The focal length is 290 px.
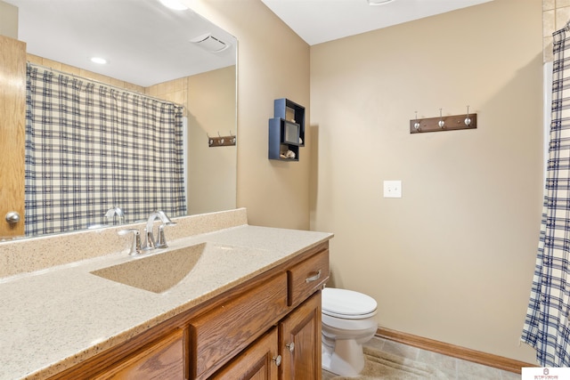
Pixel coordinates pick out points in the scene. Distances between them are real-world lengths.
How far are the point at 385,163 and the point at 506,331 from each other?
1.31m

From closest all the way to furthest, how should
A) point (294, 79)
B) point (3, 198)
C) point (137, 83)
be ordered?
point (3, 198) → point (137, 83) → point (294, 79)

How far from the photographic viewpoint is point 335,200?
2332mm

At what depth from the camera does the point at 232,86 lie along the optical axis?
159 centimetres

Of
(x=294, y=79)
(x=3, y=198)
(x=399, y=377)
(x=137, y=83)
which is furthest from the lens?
(x=294, y=79)

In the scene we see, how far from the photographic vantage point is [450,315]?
193cm

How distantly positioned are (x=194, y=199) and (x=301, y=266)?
0.62 meters

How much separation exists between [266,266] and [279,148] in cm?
108

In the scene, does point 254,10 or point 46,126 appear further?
point 254,10

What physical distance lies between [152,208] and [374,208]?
157cm

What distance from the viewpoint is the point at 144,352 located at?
55 centimetres

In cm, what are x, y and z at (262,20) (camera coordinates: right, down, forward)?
(-15, -108, 183)

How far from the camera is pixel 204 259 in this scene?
1.14 metres

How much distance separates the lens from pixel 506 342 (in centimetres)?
178

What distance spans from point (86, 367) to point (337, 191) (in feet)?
6.63

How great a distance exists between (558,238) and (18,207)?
2229mm

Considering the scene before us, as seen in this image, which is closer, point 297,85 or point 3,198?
point 3,198

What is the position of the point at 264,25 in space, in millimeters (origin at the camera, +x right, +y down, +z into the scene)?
(-130, -1068, 1852)

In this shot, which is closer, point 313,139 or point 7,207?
point 7,207

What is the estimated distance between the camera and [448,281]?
1941mm

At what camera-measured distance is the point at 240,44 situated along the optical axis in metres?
1.64

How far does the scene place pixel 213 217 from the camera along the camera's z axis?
1.44 metres

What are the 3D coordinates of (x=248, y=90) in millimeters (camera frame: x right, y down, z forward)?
(-216, -598, 1711)
